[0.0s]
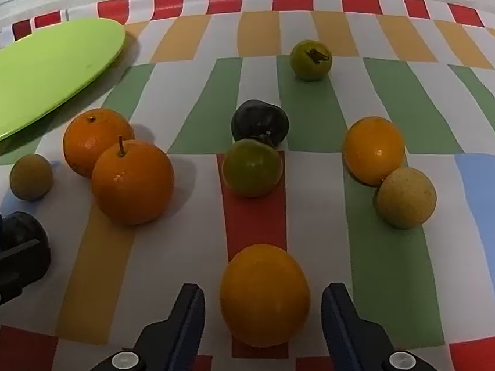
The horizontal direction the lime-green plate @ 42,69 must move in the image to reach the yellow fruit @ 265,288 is right.
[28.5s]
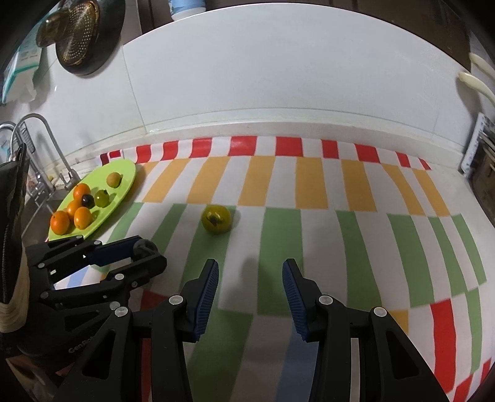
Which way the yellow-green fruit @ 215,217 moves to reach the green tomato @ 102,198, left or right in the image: left.
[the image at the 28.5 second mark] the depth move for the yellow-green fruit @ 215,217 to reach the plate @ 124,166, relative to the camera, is farther
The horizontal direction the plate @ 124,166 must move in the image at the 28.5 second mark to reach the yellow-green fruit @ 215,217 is right.
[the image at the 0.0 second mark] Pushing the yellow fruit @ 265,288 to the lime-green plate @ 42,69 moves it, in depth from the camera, farther
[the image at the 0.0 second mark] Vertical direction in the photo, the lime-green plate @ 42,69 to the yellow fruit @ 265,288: down.
